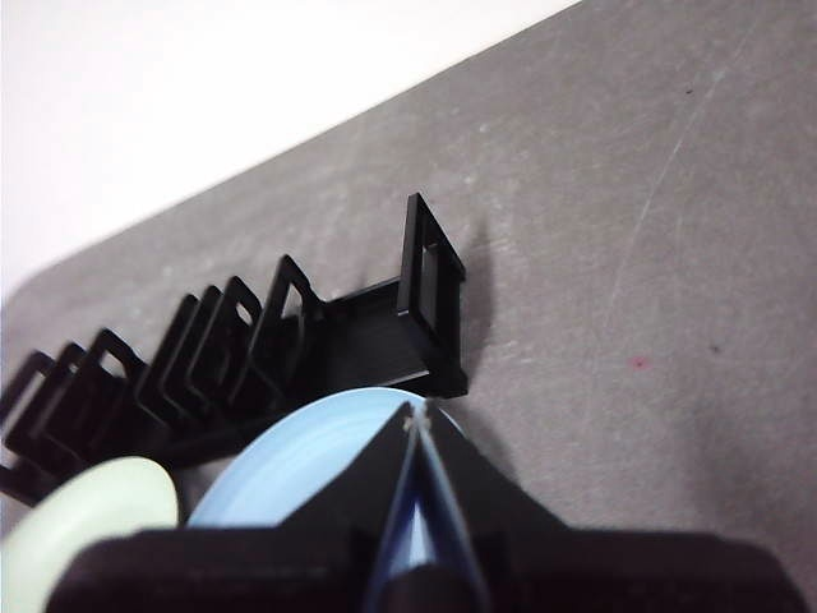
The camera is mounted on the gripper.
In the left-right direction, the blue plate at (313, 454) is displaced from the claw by 6.9 centimetres to the left.
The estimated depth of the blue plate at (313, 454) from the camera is 38.0 centimetres.
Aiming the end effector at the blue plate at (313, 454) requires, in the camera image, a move down.
